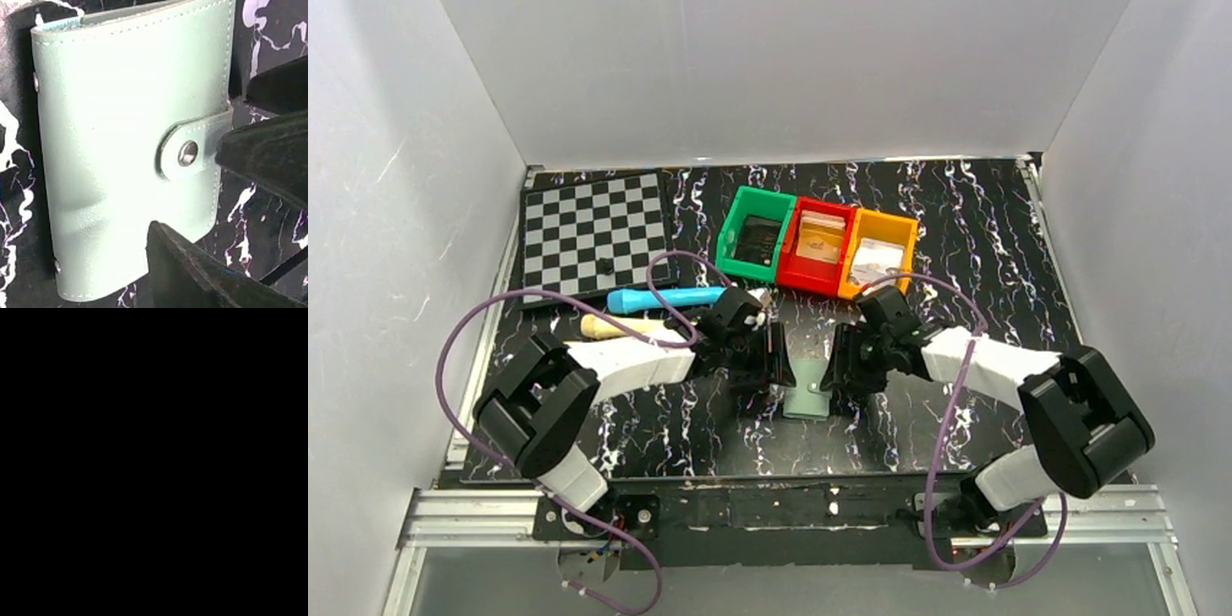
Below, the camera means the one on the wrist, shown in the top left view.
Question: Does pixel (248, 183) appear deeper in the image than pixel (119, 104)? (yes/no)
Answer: yes

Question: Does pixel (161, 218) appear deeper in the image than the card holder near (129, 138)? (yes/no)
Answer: yes

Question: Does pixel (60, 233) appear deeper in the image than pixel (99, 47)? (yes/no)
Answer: yes

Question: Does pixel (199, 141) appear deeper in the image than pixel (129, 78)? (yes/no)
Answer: yes

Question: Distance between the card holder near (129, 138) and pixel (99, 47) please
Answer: Close to 34 mm.

